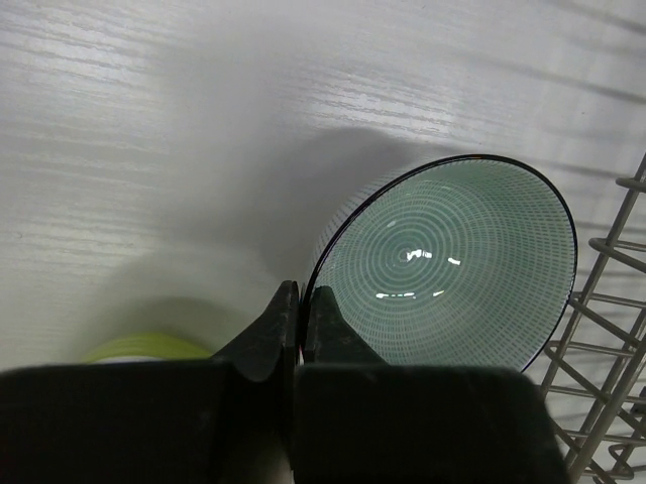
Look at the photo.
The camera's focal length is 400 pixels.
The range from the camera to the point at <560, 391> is 251 millimeters.
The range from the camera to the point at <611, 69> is 189 millimeters.
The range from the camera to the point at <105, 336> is 174 millimeters.
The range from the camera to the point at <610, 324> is 199 millimeters.
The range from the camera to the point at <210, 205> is 164 millimeters.
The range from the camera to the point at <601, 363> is 259 millimeters.
